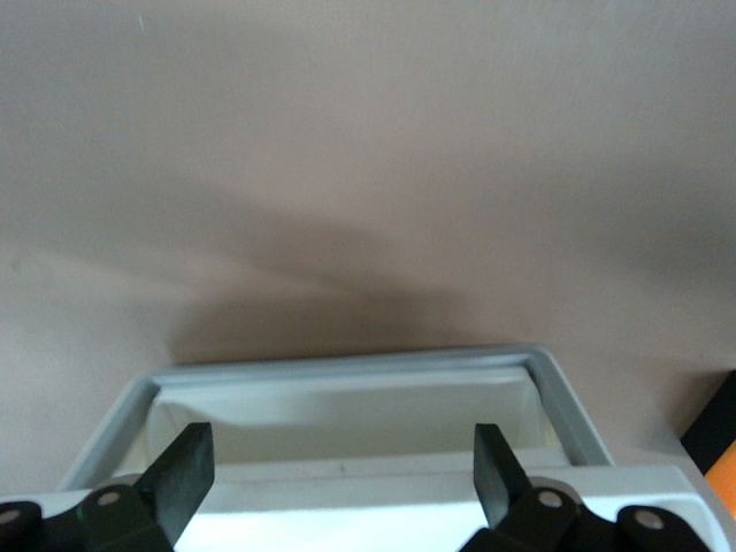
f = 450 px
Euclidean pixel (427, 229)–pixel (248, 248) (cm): 11.0
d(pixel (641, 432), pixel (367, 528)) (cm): 26.9
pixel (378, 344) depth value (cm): 30.9
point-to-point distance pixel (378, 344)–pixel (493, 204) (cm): 12.2
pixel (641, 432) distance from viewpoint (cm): 34.3
